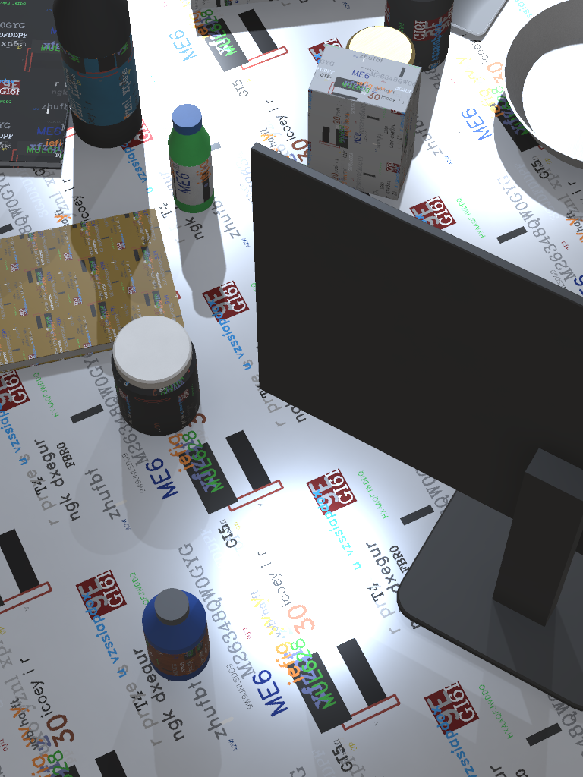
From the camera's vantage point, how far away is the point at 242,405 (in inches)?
68.78

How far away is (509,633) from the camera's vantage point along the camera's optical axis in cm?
161.8

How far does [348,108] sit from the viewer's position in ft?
5.77

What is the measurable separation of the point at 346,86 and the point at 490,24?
0.31 meters

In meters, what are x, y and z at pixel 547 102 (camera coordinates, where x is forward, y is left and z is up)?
(1.927, -0.284, 0.316)

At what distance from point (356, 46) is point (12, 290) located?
1.447 ft

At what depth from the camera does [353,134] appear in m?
1.79

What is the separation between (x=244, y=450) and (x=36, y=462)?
0.20 meters

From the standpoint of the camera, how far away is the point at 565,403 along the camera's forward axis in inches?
52.54

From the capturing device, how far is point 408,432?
1.51 meters

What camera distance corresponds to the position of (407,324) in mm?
1367

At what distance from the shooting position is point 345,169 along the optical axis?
1.85 m

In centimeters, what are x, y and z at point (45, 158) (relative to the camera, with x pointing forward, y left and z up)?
(188.0, 26.6, 24.9)

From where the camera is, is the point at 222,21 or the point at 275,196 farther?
the point at 222,21

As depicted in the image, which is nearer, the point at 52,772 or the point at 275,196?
the point at 275,196

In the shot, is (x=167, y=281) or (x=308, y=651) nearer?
(x=308, y=651)

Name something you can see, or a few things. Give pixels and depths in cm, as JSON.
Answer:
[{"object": "jar", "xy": [155, 375], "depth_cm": 163.8}, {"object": "bottle", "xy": [190, 160], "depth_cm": 177.8}]

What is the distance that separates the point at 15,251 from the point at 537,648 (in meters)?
0.68
